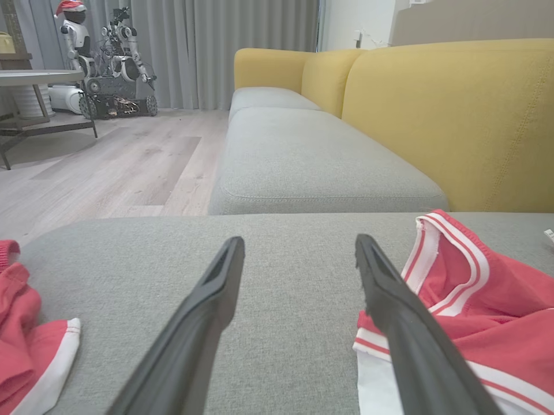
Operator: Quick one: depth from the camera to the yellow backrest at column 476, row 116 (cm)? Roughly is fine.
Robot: 62 cm
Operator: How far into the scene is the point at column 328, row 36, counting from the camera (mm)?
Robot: 2829 mm
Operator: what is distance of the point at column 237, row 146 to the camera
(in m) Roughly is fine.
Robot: 0.86 m
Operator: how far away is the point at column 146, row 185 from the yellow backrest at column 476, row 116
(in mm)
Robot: 1374 mm
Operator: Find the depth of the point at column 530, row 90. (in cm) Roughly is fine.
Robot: 51 cm
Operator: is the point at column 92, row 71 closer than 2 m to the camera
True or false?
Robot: false
